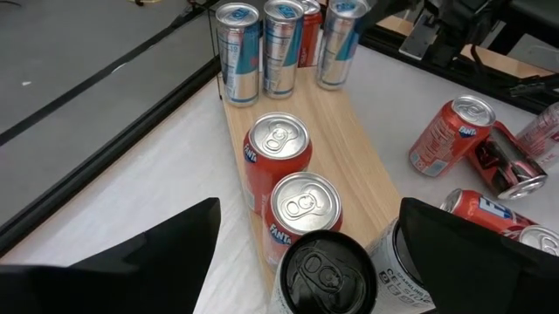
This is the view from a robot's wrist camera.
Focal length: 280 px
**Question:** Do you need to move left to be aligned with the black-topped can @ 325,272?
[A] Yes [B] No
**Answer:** B

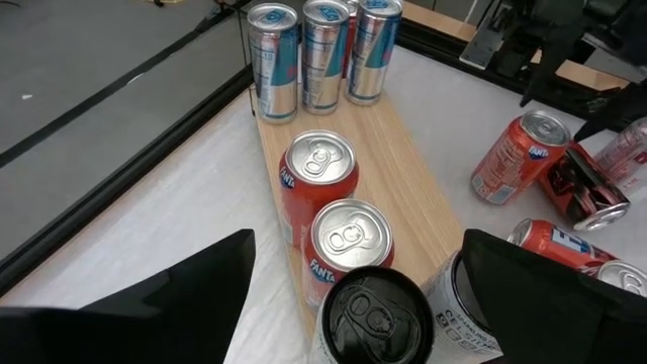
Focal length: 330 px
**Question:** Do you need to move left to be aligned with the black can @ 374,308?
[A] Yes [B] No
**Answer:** B

